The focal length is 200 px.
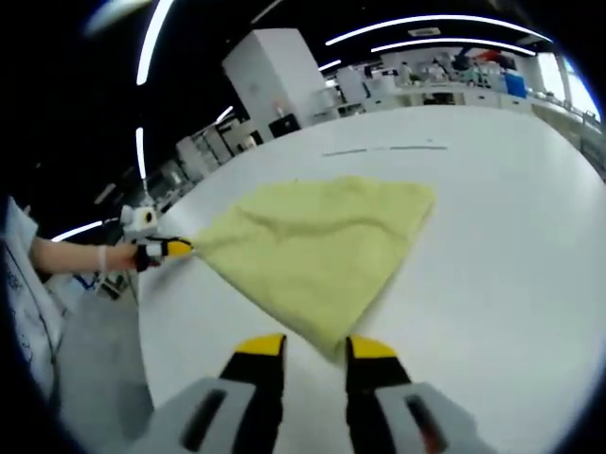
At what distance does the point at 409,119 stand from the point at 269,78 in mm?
2636

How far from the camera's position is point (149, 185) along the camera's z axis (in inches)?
157.75

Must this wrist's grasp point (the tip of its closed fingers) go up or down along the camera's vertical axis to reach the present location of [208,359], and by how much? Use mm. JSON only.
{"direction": "down", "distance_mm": 58}

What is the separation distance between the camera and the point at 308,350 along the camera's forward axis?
0.129 m

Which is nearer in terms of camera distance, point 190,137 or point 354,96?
point 354,96

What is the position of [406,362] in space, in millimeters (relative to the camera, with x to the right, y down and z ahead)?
(57, 72, 96)

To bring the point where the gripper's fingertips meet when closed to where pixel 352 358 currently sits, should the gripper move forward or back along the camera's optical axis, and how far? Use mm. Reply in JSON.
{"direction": "back", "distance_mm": 46}

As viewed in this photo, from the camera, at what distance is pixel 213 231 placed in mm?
365

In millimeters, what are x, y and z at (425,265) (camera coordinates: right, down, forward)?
(90, 17, 141)

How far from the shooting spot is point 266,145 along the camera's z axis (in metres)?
1.251

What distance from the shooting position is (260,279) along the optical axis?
0.206m

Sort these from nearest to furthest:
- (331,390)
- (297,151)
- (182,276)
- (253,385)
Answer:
(253,385)
(331,390)
(182,276)
(297,151)

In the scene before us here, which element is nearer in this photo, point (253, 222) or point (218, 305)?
point (218, 305)

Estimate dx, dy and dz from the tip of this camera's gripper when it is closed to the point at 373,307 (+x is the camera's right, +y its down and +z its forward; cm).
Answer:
(3.3, -0.9, 0.8)

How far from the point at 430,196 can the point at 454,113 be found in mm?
588

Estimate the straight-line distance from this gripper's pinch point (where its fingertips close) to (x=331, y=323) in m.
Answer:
0.011

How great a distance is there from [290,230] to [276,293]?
9.5cm

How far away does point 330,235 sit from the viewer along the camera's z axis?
21.1cm

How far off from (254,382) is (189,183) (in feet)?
20.334

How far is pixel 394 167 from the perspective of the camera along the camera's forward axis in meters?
0.281

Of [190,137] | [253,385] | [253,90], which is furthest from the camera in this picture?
[190,137]

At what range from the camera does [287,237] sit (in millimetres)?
245

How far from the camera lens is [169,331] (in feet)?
0.669

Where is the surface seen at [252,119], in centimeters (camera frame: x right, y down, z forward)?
(-101.3, -208.5, 274.3)

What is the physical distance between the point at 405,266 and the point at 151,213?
0.476m

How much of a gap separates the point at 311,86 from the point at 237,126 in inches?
134.40

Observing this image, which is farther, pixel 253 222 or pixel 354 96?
pixel 354 96
